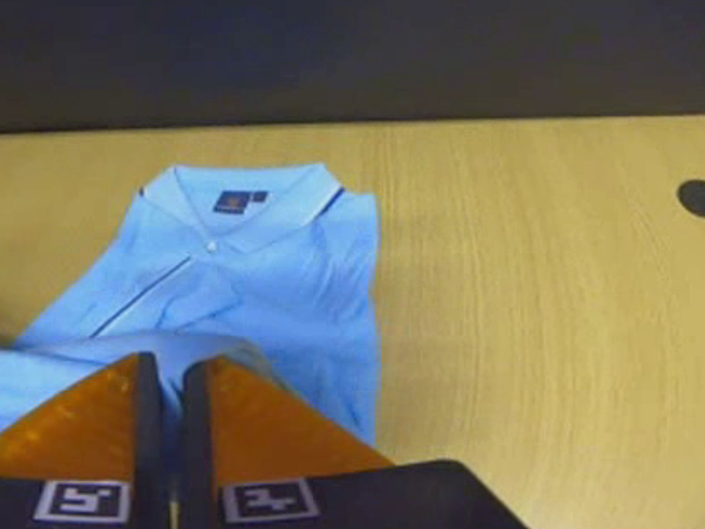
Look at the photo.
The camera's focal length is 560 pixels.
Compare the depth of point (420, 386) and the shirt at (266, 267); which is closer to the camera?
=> Point (420, 386) is closest.
